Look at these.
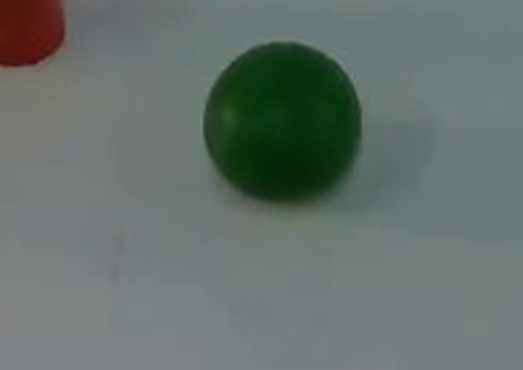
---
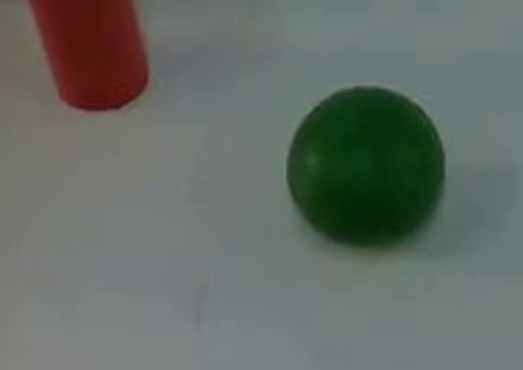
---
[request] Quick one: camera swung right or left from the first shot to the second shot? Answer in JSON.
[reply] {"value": "left"}
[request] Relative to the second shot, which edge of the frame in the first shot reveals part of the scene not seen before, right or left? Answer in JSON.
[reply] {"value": "right"}
